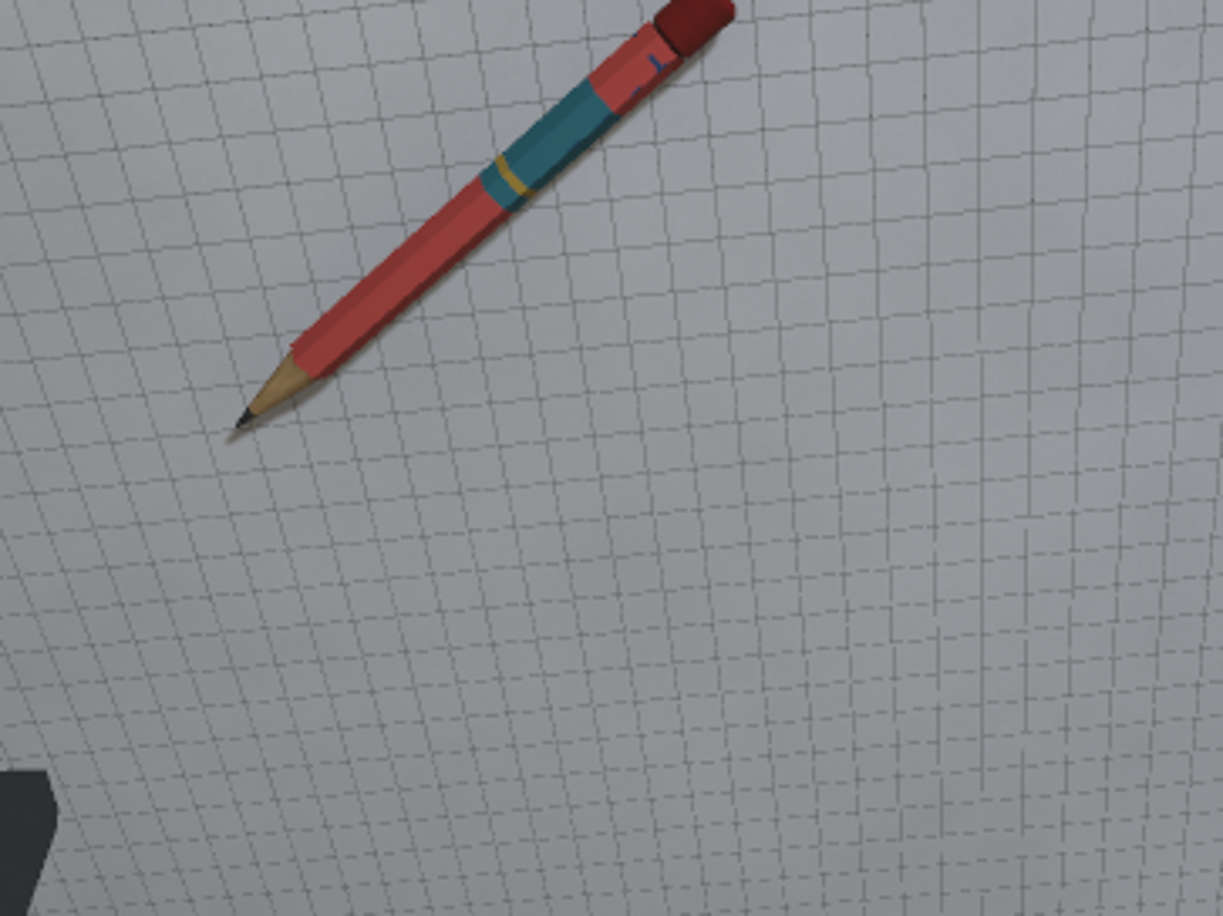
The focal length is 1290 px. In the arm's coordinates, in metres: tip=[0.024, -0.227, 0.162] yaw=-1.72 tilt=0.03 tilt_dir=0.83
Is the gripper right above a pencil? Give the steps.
Pencil: pixel (503, 186)
Spot straight below the gripper: (658, 225)
Error right in the image ≈ -0.025 m
Error up in the image ≈ 0.009 m
Image right, in the arm's axes = (cos(yaw), sin(yaw)) = (cos(-1.72), sin(-1.72)) = (-0.149, -0.989)
Image up, in the arm's axes = (-sin(yaw), cos(yaw)) = (0.989, -0.149)
Move = error right · image right + error up · image up = -0.025 · (-0.149, -0.989) + 0.009 · (0.989, -0.149) = (0.013, 0.023) m
Target = tip + move = (0.024, -0.227) + (0.013, 0.023) = (0.037, -0.204) m
Distance to move = √(0.013² + 0.023²) = 0.026 m
Lined up (within 0.02 m)? 0.026 ≥ 0.02, so no
